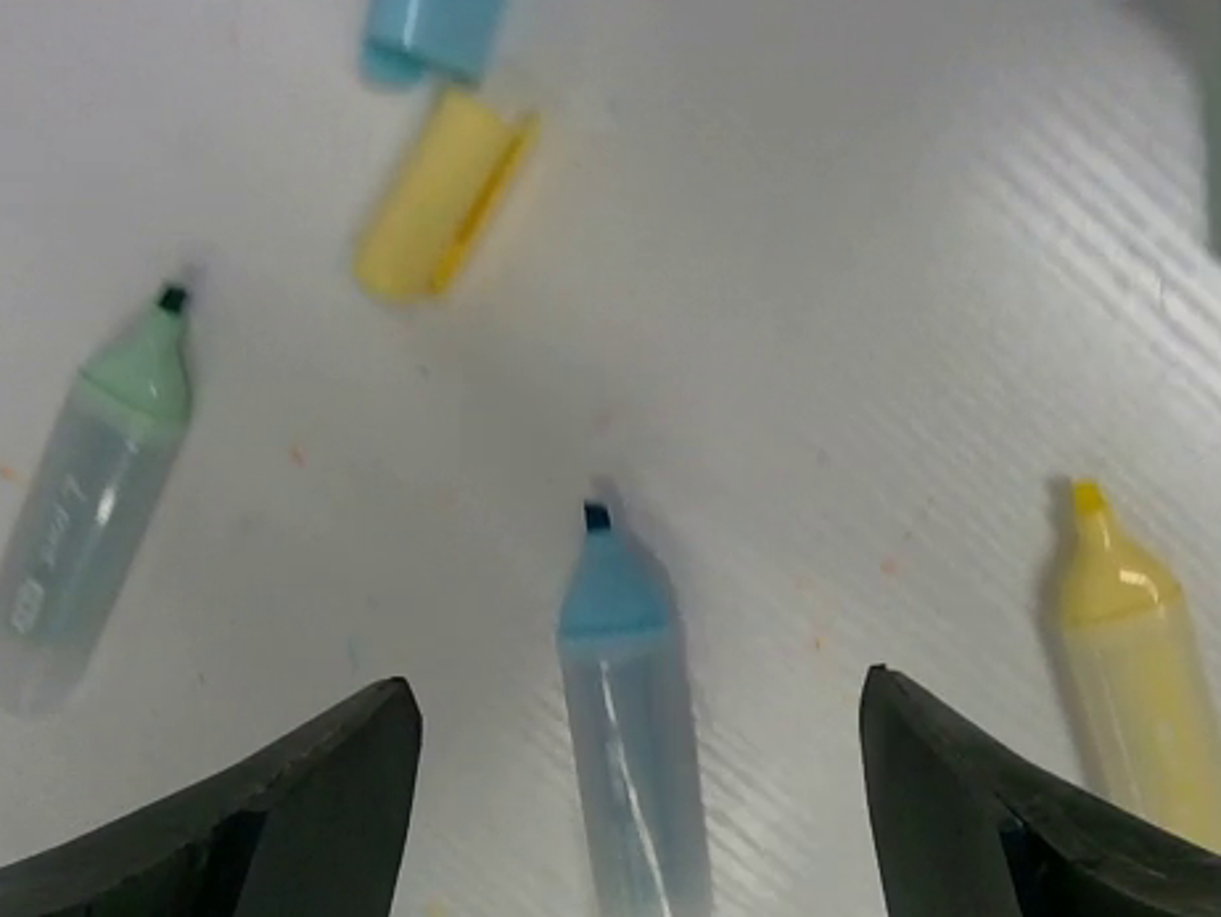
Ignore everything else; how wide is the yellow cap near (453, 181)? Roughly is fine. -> About 18 millimetres.
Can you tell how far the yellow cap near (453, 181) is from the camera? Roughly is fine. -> Close to 189 millimetres.
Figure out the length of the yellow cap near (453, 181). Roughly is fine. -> Somewhere around 39 millimetres.
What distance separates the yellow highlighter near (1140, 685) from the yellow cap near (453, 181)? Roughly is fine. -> It's about 160 millimetres.
